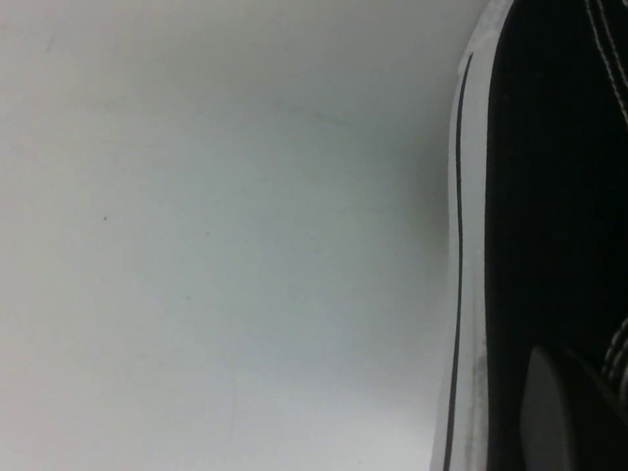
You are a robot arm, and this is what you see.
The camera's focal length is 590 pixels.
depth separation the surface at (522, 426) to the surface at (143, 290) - 8.9 cm
